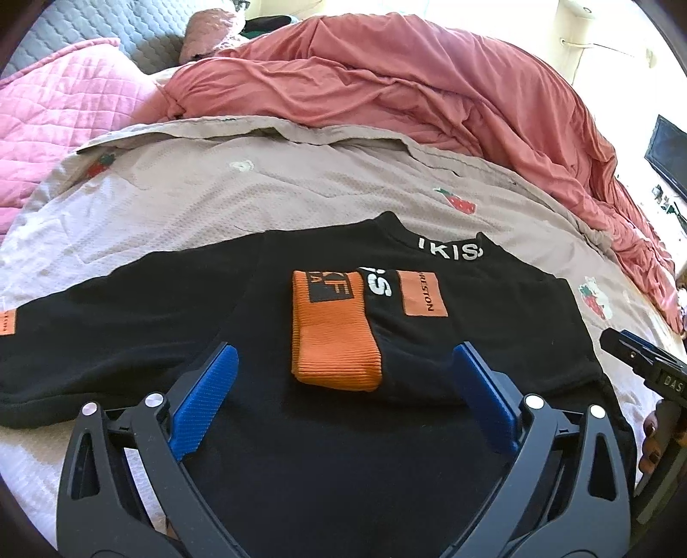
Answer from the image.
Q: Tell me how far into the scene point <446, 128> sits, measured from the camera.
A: About 486 mm
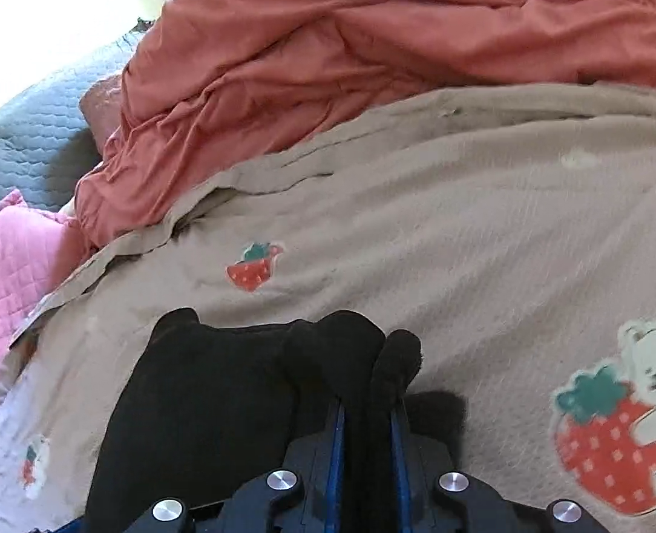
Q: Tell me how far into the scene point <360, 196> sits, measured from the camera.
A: About 312 mm
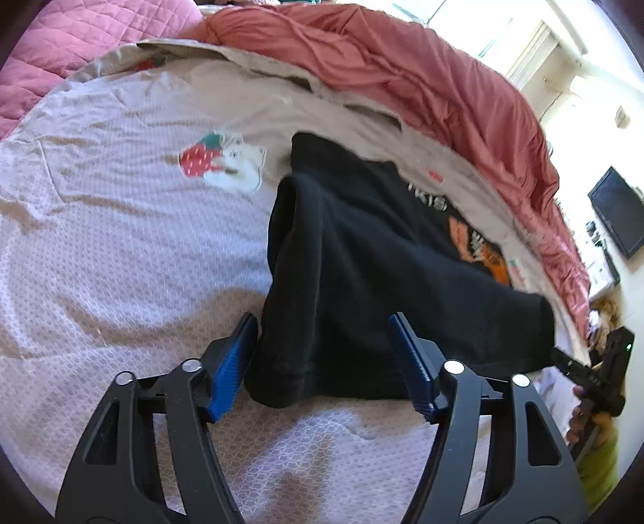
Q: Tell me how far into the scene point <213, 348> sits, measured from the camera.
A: About 82 mm
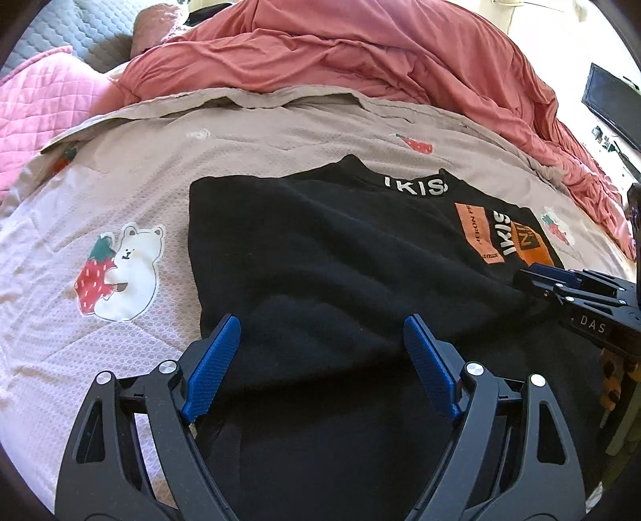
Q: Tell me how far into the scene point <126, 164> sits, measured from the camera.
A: About 221 mm
